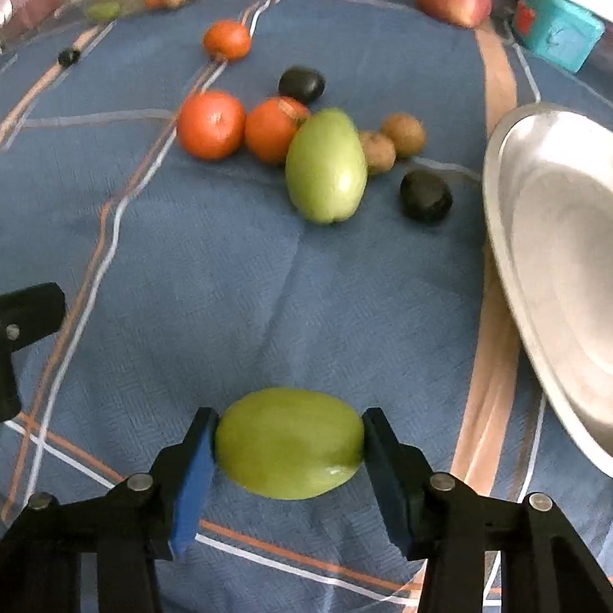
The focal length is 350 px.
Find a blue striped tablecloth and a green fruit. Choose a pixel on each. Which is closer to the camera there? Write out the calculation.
Blue striped tablecloth: at (231, 289), depth ≈ 15.9 cm
Green fruit: at (291, 441), depth ≈ 9.9 cm
Comparison: 9.9 < 15.9
Answer: green fruit
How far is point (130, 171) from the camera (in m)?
0.184
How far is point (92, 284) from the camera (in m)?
0.166
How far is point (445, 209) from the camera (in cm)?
15.1
